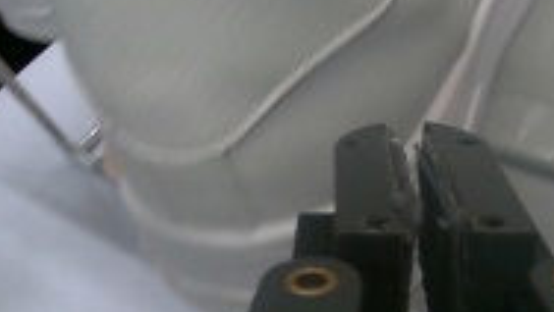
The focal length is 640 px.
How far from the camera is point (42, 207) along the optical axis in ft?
1.766

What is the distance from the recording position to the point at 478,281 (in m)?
0.074

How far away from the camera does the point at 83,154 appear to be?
0.550 metres

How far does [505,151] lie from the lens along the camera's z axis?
187 millimetres

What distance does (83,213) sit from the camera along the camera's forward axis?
518 millimetres

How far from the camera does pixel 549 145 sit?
0.599ft

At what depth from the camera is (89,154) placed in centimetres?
55.3

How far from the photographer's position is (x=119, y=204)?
0.511m

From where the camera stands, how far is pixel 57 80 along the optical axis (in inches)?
25.38
